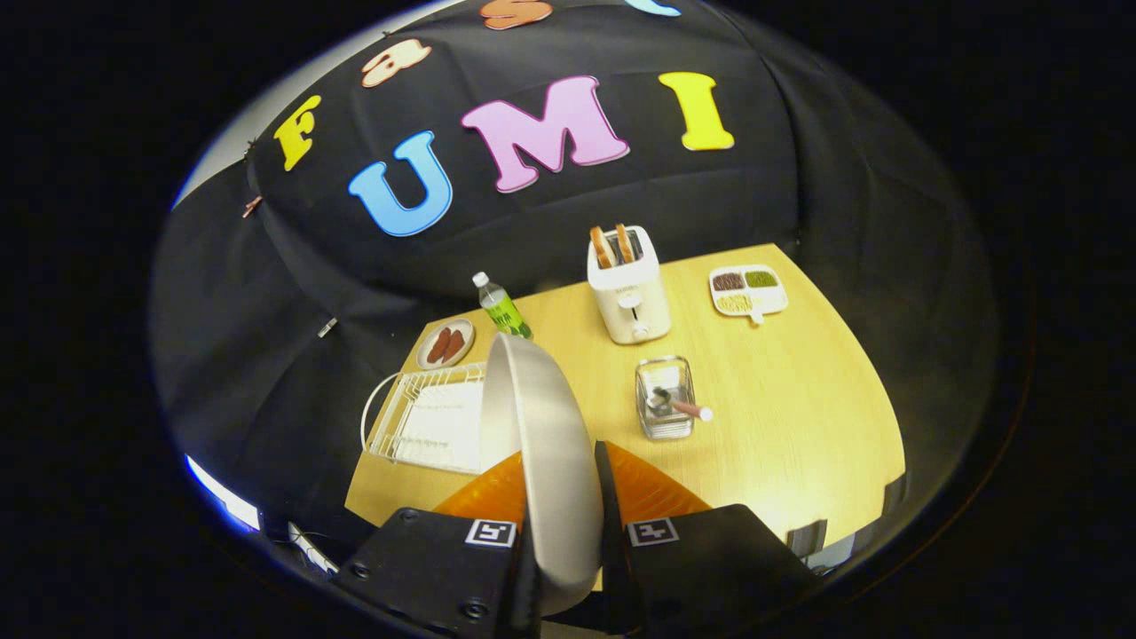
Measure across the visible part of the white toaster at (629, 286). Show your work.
Real span ≈ 11.6 cm
Endpoints: (596, 300), (661, 274)
Span in pixels = √((661 - 596)² + (300 - 274)²) = 70 px
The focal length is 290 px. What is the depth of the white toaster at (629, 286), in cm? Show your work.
Distance = focal length × real span / span in pixels = 290 × 11.6 / 70 = 48.1 cm
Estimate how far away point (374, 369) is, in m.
0.961
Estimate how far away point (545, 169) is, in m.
0.623
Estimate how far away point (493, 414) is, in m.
0.217
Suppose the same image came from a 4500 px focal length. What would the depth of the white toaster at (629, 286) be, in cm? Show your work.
Distance = focal length × real span / span in pixels = 4500 × 11.6 / 70 = 745.7 cm
